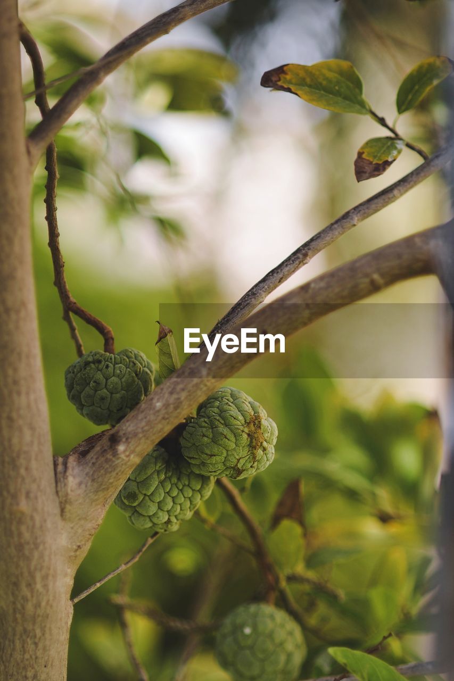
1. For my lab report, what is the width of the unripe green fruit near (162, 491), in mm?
The unripe green fruit near (162, 491): about 66 millimeters.
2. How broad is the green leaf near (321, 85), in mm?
It measures about 33 millimeters.
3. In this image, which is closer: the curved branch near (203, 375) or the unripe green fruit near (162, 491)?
the curved branch
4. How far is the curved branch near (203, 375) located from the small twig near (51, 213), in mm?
It's about 157 millimeters.
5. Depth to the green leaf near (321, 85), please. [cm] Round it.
Its depth is about 57 centimeters.
